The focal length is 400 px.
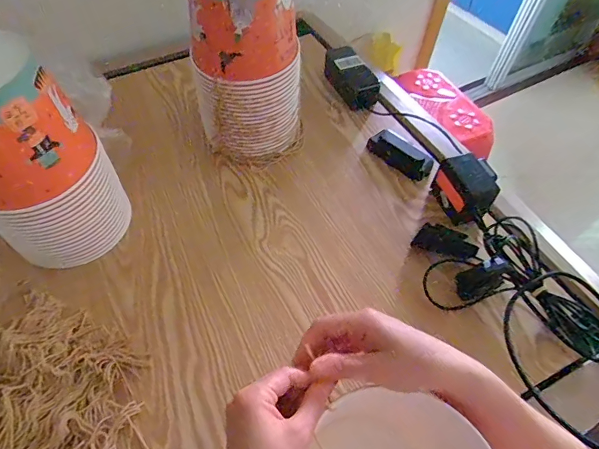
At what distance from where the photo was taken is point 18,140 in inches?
14.78

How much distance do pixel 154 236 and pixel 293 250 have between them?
20.3cm

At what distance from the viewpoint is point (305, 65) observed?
0.82m

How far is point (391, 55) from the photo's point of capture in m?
1.18

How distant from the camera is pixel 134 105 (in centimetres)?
72.8

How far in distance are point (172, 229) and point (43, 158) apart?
0.21m

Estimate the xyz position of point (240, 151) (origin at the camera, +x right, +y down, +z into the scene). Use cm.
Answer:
(-9.7, -11.9, 64.5)

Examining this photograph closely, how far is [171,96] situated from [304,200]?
35.1cm

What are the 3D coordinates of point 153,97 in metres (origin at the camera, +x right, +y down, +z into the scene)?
(-0.282, -0.245, 0.745)

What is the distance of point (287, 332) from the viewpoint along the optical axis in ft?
1.66

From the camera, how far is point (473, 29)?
251.3 cm

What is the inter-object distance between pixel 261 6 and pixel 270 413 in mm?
444

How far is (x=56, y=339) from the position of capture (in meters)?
0.45

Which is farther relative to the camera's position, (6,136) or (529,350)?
(529,350)

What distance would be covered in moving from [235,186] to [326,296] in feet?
0.75

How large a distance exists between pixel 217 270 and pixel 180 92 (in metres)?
0.40

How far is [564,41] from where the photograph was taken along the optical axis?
1.93 metres

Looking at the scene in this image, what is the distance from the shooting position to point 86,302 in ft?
1.66

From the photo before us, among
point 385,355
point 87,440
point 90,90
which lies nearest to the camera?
point 385,355

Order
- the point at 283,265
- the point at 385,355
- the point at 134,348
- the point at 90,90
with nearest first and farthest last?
the point at 385,355 < the point at 134,348 < the point at 283,265 < the point at 90,90

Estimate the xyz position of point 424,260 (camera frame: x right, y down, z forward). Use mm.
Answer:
(169, 48, 563)

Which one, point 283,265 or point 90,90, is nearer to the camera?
point 283,265

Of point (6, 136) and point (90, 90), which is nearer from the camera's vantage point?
point (6, 136)
